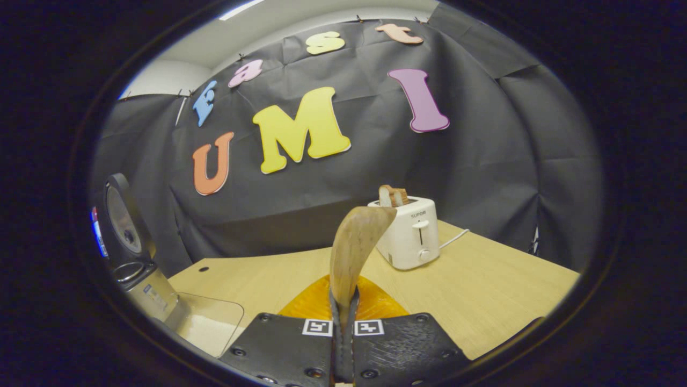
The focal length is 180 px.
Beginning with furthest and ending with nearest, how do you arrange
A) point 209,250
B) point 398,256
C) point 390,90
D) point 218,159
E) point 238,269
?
point 209,250
point 218,159
point 238,269
point 390,90
point 398,256

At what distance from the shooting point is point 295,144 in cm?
57.4

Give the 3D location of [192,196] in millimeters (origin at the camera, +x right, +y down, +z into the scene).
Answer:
(-836, -78, 716)

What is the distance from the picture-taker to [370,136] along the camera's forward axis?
518 mm

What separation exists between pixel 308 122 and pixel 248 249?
649mm

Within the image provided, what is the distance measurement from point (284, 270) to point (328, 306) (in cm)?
45.6

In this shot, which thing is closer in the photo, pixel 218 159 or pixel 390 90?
pixel 390 90

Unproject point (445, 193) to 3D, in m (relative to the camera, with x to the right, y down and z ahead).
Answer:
(0.368, -0.064, 0.542)

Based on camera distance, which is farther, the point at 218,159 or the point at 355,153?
the point at 218,159

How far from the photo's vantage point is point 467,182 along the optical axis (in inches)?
19.80

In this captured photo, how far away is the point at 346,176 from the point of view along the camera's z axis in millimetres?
561

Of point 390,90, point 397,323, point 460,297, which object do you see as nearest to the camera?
point 397,323

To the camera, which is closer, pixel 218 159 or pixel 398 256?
pixel 398 256

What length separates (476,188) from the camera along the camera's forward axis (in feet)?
1.623

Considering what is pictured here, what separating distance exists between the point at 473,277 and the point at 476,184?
0.422 metres

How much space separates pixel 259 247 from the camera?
0.683m

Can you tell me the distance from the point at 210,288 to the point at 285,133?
676 millimetres

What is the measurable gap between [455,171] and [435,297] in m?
0.481

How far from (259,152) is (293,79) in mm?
408

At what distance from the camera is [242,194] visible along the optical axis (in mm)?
646

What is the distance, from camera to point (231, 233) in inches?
27.21

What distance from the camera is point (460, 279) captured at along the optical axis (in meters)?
0.256

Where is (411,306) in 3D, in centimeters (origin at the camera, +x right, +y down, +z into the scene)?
(11.8, 18.5, 23.7)
